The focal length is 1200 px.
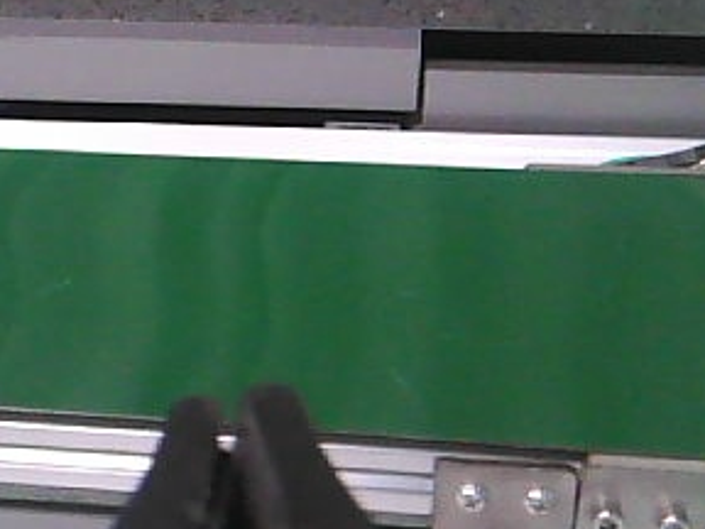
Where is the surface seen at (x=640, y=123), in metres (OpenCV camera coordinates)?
(0.144, -0.072, 0.626)

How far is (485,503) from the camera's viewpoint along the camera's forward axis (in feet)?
1.01

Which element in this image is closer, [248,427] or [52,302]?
[248,427]

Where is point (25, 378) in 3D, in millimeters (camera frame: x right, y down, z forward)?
(-87, 31, 320)

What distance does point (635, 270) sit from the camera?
0.38m

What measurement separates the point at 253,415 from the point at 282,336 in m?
0.23

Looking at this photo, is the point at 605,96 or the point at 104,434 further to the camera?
the point at 605,96

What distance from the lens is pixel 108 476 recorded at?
0.31 meters

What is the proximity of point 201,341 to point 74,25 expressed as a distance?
0.31 metres

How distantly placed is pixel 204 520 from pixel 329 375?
0.776ft

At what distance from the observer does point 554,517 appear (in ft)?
1.01

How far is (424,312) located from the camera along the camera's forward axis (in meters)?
0.35

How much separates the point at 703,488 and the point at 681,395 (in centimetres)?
3.1

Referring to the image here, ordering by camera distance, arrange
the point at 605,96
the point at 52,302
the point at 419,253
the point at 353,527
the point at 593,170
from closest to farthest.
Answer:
the point at 353,527 → the point at 52,302 → the point at 419,253 → the point at 593,170 → the point at 605,96

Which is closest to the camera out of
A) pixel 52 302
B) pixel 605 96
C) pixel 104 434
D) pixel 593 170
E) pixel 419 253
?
pixel 104 434

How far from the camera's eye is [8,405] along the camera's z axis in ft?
1.02

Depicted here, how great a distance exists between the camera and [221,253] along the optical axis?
0.38m

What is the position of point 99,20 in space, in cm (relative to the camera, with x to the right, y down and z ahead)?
(-12.6, -12.1, 58.6)

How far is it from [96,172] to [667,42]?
319 millimetres

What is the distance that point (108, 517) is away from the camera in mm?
375

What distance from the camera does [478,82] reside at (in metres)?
0.62

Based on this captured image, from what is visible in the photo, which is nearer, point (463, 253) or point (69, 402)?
point (69, 402)

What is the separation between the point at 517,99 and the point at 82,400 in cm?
36.5
